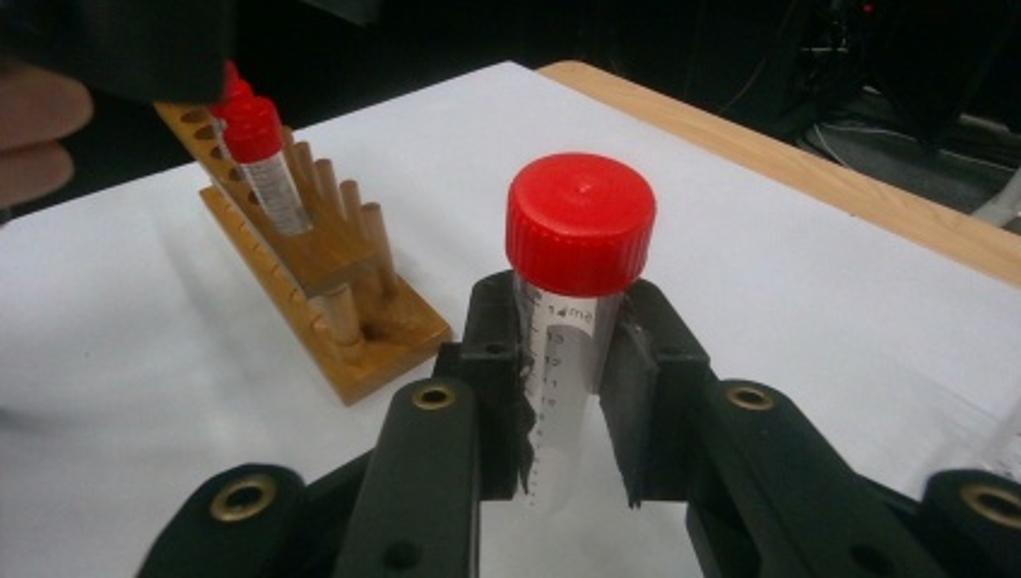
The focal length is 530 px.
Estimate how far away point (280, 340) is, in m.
0.30
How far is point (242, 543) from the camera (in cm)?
5.1
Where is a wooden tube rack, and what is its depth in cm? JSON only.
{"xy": [369, 331], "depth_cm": 28.4}
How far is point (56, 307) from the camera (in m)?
0.33
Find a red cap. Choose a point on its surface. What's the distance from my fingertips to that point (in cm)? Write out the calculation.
Where the fingertips would meet: at (550, 318), depth ≈ 11.2 cm
Red cap: at (579, 198), depth ≈ 6.2 cm
Ahead = object depth - fingertip depth = 6.2 - 11.2 = -5.0 cm
Right of the fingertips ≈ -0.1 cm
Down from the fingertips ≈ -1.7 cm
Total distance = sqrt(ahead^2 + right^2 + down^2) = sqrt((-5.0)^2 + (-0.1)^2 + (-1.7)^2) = 5.3 cm
